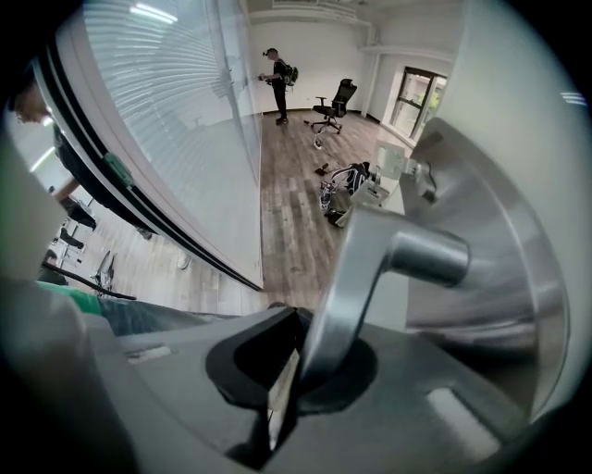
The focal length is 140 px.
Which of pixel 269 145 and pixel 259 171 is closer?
pixel 259 171

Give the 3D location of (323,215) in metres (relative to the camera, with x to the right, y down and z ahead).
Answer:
(0.237, -0.214, 1.339)

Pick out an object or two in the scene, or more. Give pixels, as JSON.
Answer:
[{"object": "door", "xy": [519, 139]}]

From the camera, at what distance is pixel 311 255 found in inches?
44.64

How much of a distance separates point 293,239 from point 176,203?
38.38 inches

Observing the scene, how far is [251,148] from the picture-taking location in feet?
4.397

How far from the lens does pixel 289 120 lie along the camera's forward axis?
278.5 centimetres

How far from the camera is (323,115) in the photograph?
9.898ft

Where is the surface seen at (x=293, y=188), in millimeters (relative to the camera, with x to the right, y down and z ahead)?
(-59, -553, 1534)

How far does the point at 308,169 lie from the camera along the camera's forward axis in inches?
67.37

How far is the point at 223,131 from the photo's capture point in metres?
0.600

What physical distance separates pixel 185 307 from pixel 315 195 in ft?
5.396

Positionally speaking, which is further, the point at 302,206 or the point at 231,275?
the point at 302,206

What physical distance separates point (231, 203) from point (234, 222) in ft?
0.346

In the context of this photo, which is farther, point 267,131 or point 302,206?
point 267,131

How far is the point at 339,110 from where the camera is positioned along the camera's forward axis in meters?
1.996

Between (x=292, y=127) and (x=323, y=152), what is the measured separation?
1289 mm

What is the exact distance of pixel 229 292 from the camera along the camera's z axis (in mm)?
1003
